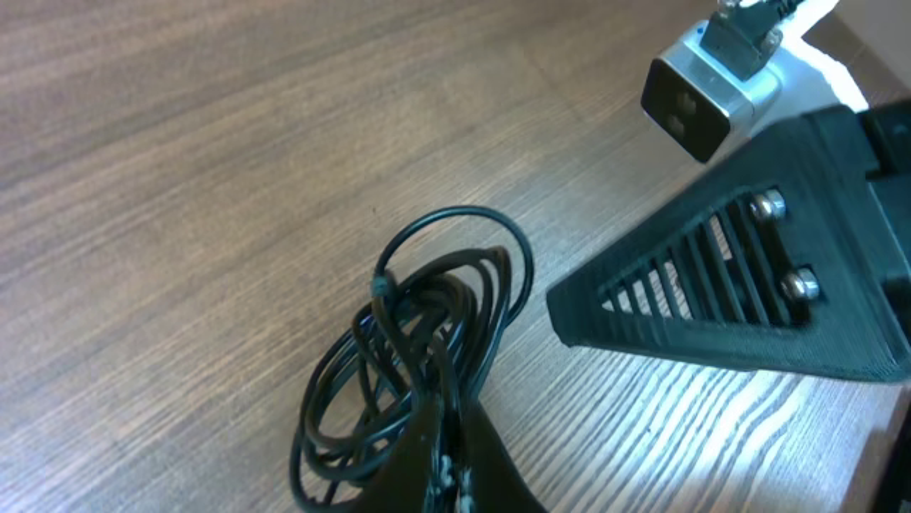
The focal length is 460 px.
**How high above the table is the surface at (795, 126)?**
20.5 cm

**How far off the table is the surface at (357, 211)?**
0.0 cm

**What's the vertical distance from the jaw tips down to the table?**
17.3 cm

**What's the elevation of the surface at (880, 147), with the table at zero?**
21.1 cm

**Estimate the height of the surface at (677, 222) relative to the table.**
18.0 cm

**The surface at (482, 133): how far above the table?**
0.0 cm

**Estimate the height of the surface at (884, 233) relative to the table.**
20.7 cm

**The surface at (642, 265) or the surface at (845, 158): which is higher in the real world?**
the surface at (845, 158)

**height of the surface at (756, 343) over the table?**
18.4 cm

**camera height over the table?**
27.0 cm

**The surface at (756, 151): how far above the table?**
19.8 cm

